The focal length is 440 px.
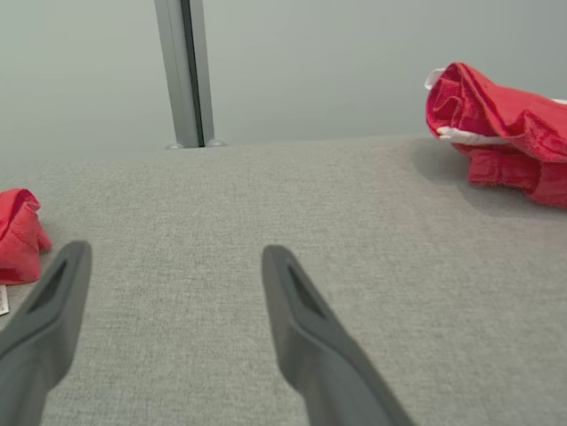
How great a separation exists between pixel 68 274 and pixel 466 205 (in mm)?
269

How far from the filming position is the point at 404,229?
0.279m

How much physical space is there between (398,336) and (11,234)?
0.211 m

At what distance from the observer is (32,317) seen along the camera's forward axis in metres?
0.072

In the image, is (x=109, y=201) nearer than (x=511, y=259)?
No

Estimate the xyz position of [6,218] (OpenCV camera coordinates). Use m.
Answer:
(-0.163, 0.003, 0.229)

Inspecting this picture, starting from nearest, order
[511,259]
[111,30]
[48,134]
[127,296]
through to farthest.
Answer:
[127,296], [511,259], [111,30], [48,134]

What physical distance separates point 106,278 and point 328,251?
0.420ft

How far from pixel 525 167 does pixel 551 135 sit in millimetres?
32

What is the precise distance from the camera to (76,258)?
0.090 m

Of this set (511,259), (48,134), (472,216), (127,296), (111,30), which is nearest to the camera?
(127,296)

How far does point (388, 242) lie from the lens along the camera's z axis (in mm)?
268

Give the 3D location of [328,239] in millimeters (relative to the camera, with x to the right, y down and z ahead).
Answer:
(24, 16, 269)

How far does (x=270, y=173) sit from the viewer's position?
350 mm

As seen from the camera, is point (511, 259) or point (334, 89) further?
point (334, 89)

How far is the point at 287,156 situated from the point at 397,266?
16.4 centimetres

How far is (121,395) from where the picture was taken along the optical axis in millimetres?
174

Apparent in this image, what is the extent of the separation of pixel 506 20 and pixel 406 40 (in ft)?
0.396

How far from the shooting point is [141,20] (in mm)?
587

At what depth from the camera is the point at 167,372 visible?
0.185 m

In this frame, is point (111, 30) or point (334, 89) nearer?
point (111, 30)

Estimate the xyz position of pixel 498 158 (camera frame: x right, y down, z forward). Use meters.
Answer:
(0.130, -0.033, 0.306)

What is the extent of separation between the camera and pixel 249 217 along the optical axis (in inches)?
11.25
